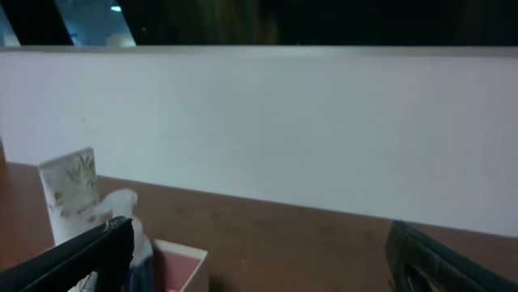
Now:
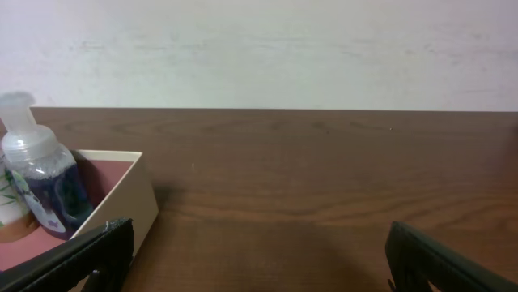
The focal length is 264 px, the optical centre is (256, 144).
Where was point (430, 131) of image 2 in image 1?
[495, 260]
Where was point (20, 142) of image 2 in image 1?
hidden
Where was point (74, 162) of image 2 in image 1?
[151, 253]
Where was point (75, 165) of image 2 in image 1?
[152, 256]
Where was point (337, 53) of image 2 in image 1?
[387, 166]
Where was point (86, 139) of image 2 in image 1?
[150, 220]
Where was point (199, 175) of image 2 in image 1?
[248, 274]
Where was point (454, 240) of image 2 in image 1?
out of view
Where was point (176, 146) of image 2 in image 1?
[228, 238]
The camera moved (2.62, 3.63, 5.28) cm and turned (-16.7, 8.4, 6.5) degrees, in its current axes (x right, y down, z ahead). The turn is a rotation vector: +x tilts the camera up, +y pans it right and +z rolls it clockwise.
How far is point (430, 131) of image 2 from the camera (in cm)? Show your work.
Match in image 1: (495, 260)
Lens distortion: small
Corrected for the turn = (495, 260) rotated by (16.7, -8.4, -6.5) degrees = (426, 149)
Shift in y = 149 - 131 = 18 px
Pixels from centre = 149 - 144 = 5 px
Depth = (focal length * move down - pixels from centre * move ahead) / shift = (264 * 3.63 - 5 * 5.28) / 18 = (958.32 - 26.4) / 18 = 931.92 / 18 = 51.8 cm
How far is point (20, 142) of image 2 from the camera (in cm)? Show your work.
Match in image 1: hidden, so can't triangulate
Depth ≈ 24.4 cm
